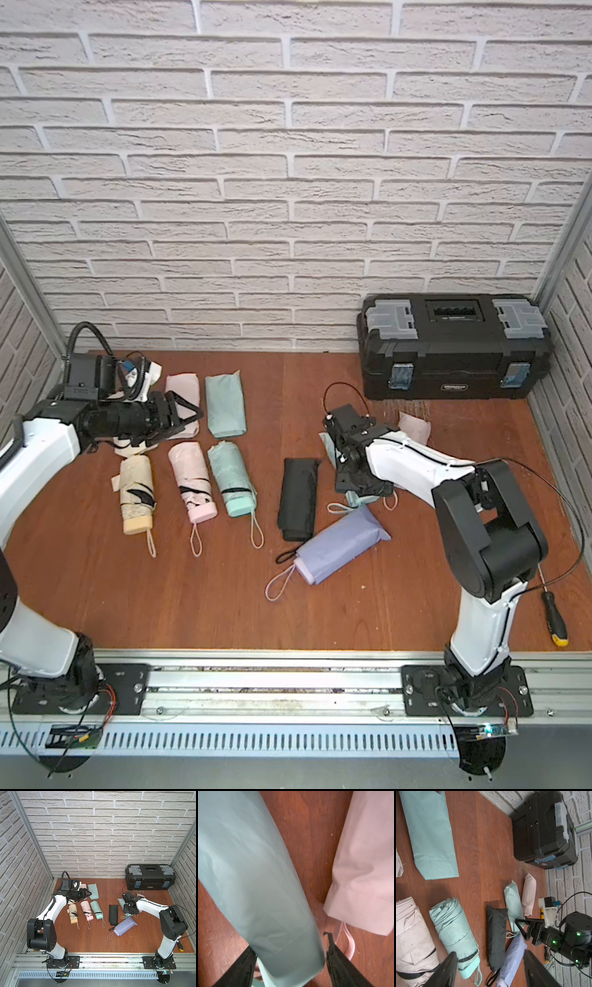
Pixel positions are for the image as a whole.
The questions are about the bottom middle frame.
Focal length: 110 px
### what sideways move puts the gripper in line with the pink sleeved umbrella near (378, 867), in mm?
Right by 62 mm

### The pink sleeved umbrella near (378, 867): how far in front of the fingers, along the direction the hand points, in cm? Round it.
Around 2 cm

